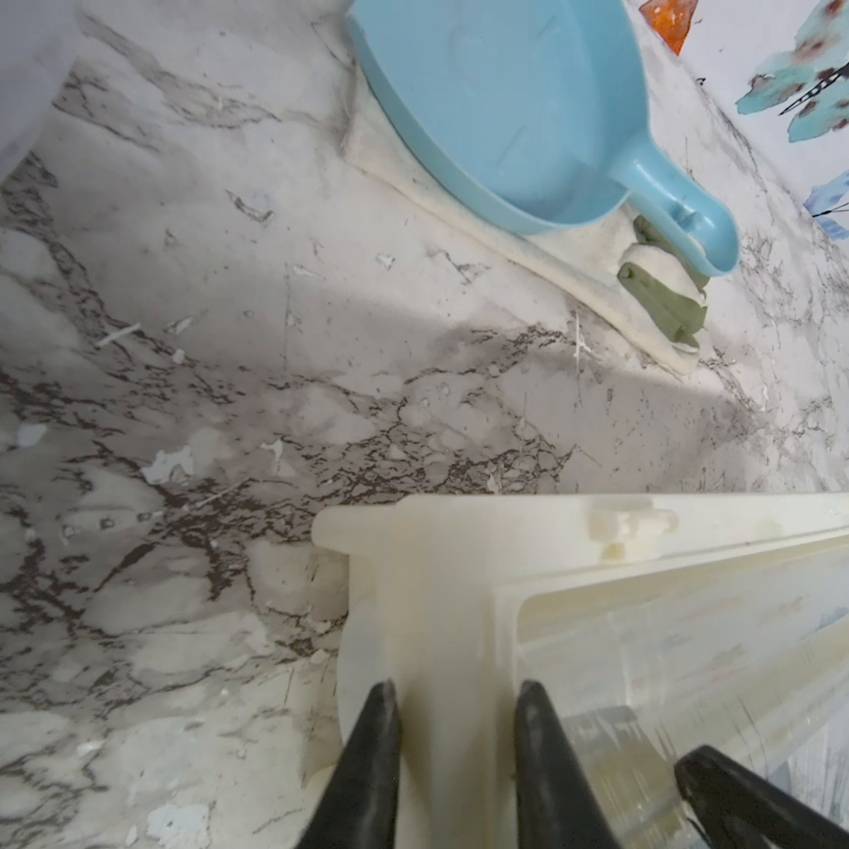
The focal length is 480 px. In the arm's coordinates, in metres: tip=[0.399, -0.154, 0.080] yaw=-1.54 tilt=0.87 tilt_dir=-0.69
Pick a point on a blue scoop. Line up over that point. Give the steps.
Blue scoop: at (505, 83)
Spot straight below the gripper: (311, 633)
Gap right in the picture ~ 0.071 m
Gap up in the picture ~ 0.206 m
Picture right, in the arm's axes = (cos(yaw), sin(yaw)) = (cos(-1.54), sin(-1.54)) = (0.031, -1.000)
Picture up, in the arm's axes = (-sin(yaw), cos(yaw)) = (1.000, 0.031)
Move = gap right * picture right + gap up * picture up = 0.071 * (0.031, -1.000) + 0.206 * (1.000, 0.031) = (0.208, -0.065) m
New position = tip + move = (0.399, -0.154) + (0.208, -0.065) = (0.607, -0.219) m
Length of the move = sqrt(0.208**2 + (-0.065)**2) = 0.218 m
Lined up already (within 0.02 m)? 0.218 >= 0.02, so no
